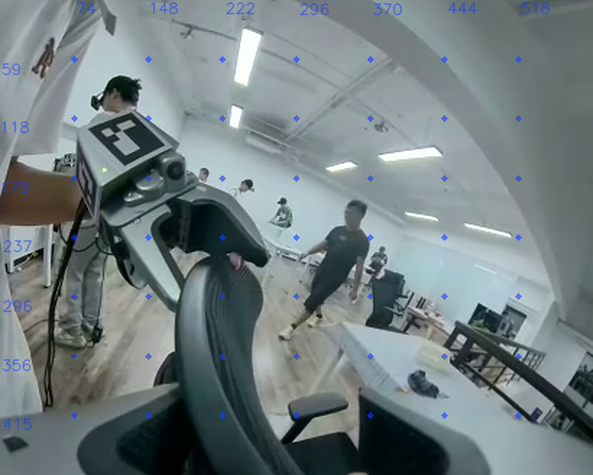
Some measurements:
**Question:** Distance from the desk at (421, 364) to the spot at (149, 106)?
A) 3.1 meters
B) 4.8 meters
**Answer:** B

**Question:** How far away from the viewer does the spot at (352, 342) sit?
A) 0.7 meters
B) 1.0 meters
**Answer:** B

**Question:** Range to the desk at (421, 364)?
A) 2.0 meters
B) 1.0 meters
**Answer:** B

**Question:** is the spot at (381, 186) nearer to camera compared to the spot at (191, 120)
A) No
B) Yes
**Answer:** A

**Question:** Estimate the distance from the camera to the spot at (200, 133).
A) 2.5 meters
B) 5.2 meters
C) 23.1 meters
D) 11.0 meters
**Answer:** B

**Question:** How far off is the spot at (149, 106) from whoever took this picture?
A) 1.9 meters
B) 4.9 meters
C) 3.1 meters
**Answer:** C

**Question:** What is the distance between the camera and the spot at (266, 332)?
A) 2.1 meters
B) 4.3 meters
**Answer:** A

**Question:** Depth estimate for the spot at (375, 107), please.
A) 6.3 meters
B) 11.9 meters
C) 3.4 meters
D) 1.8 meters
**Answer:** C

